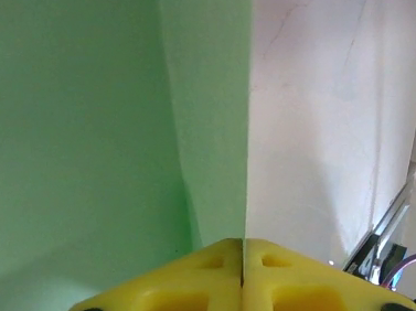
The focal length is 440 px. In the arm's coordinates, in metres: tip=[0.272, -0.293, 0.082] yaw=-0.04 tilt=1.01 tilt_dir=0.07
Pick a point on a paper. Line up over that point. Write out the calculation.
Paper: at (25, 112)
Where the gripper would land: (55, 179)
Error right in the image: about -0.005 m
Error up in the image: about 0.023 m
Image right, in the arm's axes = (cos(yaw), sin(yaw)) = (cos(-0.04), sin(-0.04)) = (0.999, -0.040)
Image up, in the arm's axes = (-sin(yaw), cos(yaw)) = (0.040, 0.999)
Move = error right * image right + error up * image up = -0.005 * (0.999, -0.040) + 0.023 * (0.040, 0.999) = (-0.004, 0.023) m
New position = tip + move = (0.272, -0.293) + (-0.004, 0.023) = (0.268, -0.270) m
Distance to move = sqrt((-0.004)^2 + 0.023^2) = 0.023 m
Already lined up (within 0.02 m)? 0.023 >= 0.02, so no
